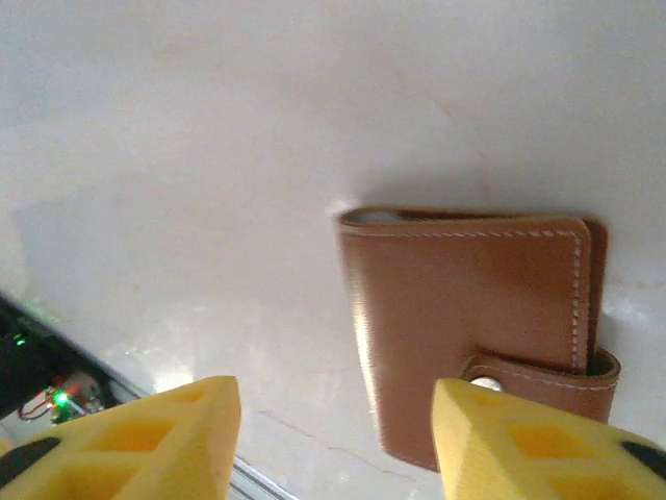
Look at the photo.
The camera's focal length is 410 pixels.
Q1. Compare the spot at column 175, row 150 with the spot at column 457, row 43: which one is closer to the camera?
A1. the spot at column 457, row 43

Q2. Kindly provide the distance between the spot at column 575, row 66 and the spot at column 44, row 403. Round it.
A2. 20in

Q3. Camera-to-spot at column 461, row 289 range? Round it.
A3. 5in

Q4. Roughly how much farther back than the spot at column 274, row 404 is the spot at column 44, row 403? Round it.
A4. 7in

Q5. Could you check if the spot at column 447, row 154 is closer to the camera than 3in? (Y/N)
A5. N

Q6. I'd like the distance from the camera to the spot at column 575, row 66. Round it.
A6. 4in

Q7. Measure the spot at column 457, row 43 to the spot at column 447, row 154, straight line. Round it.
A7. 1in

